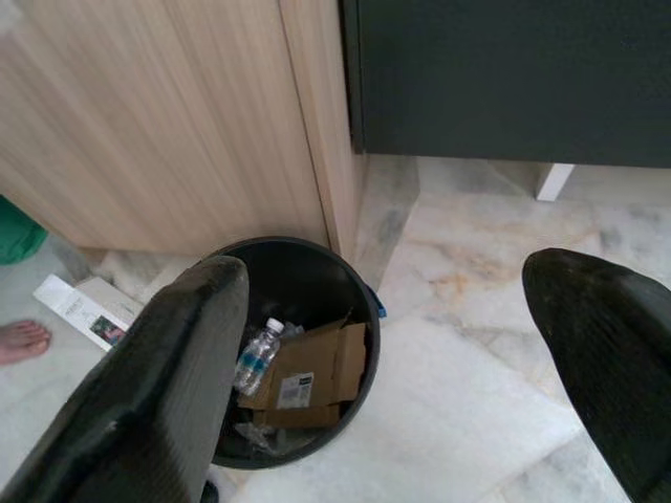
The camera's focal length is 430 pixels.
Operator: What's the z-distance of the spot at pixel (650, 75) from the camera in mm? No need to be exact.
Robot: 508 mm or so.
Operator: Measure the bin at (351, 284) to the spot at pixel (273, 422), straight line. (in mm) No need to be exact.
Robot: It comes to 270 mm.
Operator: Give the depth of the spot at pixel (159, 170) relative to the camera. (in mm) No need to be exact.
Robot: Maybe 587 mm.
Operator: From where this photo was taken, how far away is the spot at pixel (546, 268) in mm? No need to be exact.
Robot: 89 mm, roughly.
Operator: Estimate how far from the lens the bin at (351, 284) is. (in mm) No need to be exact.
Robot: Roughly 559 mm from the viewpoint.
